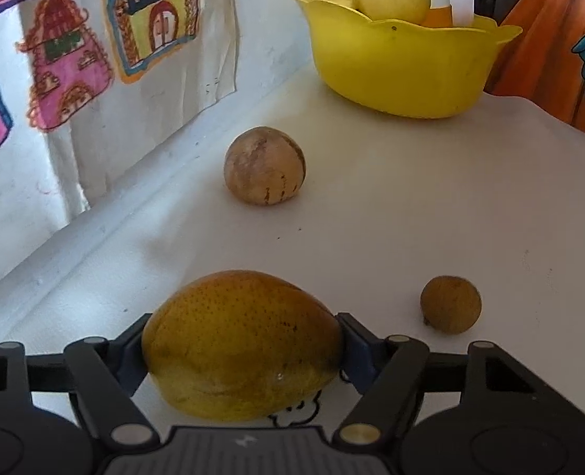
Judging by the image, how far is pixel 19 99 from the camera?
0.116 meters

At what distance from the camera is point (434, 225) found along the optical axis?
0.226m

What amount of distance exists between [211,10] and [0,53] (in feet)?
0.513

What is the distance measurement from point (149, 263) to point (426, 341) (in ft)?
0.464

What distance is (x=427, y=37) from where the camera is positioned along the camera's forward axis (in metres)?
0.240

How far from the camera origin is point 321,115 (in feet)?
1.056

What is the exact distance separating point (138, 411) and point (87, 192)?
0.134 m

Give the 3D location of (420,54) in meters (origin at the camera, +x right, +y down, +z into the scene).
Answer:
(0.099, -0.134, 0.256)

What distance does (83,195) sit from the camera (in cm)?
16.3

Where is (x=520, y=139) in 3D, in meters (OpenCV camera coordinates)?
(0.227, -0.093, 0.326)

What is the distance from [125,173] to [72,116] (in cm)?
5.9

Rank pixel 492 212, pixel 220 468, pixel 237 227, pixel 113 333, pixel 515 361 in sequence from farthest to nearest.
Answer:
pixel 492 212
pixel 237 227
pixel 113 333
pixel 515 361
pixel 220 468

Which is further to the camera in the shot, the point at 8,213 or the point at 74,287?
the point at 74,287

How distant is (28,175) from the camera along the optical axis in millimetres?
131

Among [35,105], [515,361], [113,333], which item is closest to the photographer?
[515,361]

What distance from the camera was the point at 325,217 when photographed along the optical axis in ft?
0.742

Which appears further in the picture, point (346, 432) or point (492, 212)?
point (492, 212)

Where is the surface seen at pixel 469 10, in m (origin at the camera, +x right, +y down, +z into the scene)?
(0.183, -0.220, 0.309)

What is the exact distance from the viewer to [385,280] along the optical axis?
0.637 feet

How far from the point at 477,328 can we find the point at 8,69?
0.767 feet

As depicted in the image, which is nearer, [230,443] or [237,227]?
[230,443]

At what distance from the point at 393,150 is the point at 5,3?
26.6 cm

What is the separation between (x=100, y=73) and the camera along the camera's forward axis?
0.494 ft
